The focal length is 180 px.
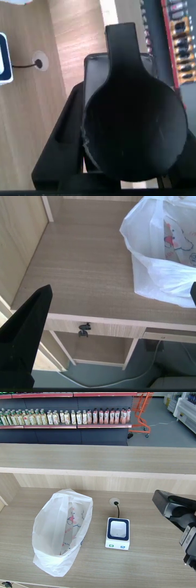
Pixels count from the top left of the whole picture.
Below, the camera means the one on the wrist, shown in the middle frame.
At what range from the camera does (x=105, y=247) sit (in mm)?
501

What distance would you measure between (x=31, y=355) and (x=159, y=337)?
0.434 m

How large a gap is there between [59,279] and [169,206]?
358mm

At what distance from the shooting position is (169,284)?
13.41 inches

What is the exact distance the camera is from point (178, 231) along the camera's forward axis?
0.505 m

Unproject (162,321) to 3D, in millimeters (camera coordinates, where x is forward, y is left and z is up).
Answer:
(369, -131, -57)

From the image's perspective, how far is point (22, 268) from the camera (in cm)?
43.9

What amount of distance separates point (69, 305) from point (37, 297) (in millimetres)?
293

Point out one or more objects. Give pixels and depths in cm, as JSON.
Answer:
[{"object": "bag", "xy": [175, 245], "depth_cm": 49.2}]

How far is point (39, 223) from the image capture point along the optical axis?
50.8 cm

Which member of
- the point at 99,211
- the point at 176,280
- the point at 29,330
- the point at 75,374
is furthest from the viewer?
the point at 75,374

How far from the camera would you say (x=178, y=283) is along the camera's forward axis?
1.094 feet

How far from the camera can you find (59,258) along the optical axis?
1.565 feet

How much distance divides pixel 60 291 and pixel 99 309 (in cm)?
10.2

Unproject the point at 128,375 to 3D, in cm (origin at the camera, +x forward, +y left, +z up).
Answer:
(93.2, -15.5, -42.3)

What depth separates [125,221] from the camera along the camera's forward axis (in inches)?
18.51

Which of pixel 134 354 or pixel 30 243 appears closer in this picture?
pixel 30 243

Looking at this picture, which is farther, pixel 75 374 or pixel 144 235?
pixel 75 374
